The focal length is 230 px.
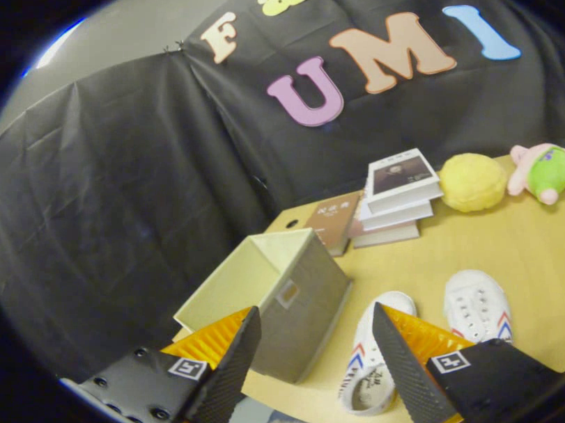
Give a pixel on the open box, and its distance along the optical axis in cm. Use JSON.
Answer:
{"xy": [278, 289], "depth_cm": 28.7}

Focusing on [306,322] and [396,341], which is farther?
[306,322]

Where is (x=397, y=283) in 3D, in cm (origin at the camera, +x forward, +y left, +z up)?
(36.7, -21.1, -15.5)

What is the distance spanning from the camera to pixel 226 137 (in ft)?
3.880

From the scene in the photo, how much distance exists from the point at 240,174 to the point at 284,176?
23.9 cm

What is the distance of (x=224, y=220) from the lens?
3.657 ft

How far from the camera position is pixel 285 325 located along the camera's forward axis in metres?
0.279

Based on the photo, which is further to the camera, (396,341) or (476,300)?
(476,300)

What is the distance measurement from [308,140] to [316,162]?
129mm

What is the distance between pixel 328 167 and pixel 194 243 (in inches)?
29.37

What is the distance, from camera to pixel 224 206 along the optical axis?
1.162 metres

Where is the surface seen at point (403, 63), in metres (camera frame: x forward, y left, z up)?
(0.577, -0.409, 0.642)

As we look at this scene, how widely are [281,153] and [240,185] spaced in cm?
28.5

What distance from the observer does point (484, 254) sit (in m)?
0.282

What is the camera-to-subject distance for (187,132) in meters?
1.066

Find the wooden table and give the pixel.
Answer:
(563,268)

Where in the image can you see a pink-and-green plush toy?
(546, 172)

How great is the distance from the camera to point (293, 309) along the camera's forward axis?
29.8 cm

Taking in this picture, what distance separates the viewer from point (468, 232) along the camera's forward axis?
35.6 centimetres

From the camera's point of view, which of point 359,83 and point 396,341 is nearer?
point 396,341

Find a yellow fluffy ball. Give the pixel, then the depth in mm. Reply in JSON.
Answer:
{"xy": [473, 181], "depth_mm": 351}
